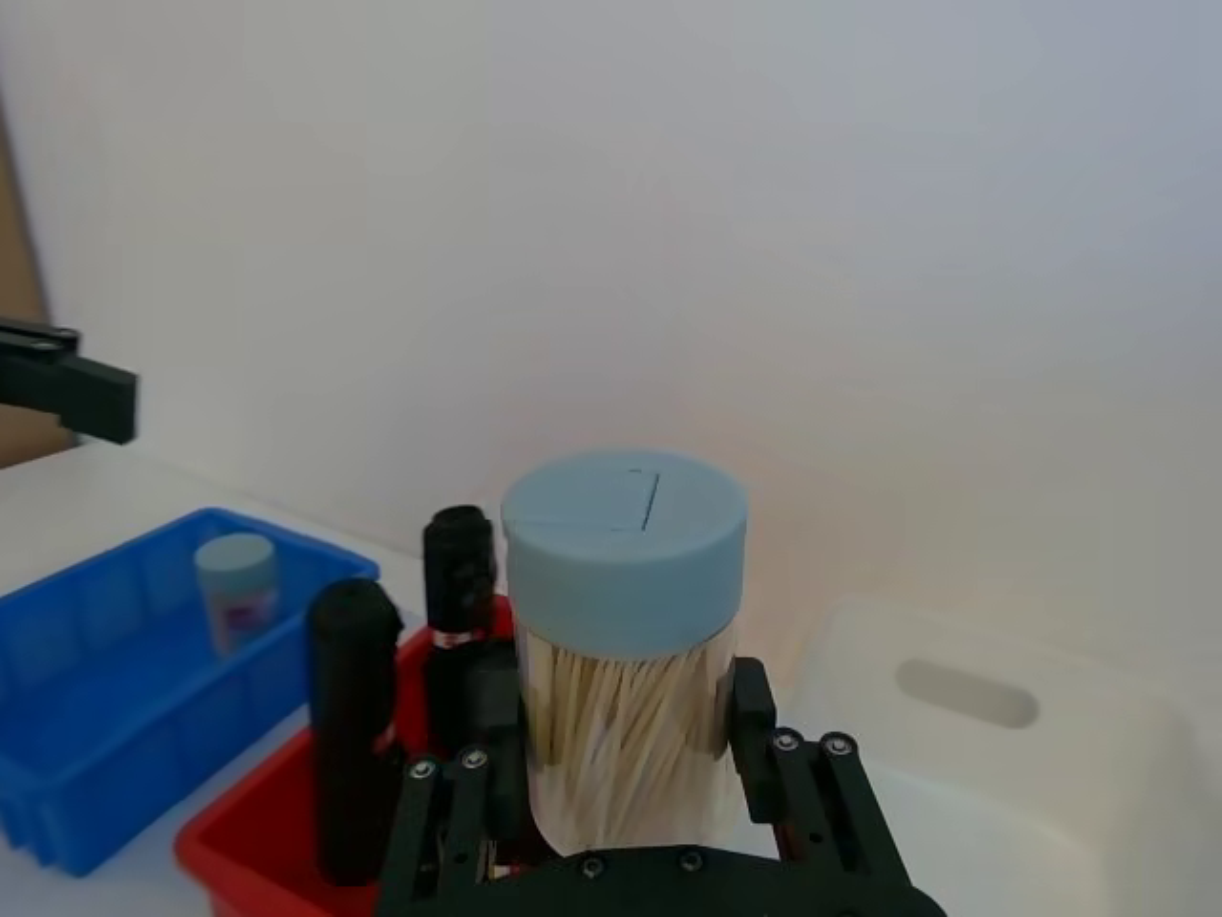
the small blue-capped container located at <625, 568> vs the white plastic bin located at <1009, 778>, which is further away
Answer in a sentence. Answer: The white plastic bin is the more distant one.
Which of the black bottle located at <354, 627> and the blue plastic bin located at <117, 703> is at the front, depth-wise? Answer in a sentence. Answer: It looks like the black bottle is nearer.
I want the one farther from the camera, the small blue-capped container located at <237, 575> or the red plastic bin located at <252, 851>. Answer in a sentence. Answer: The more distant is the small blue-capped container.
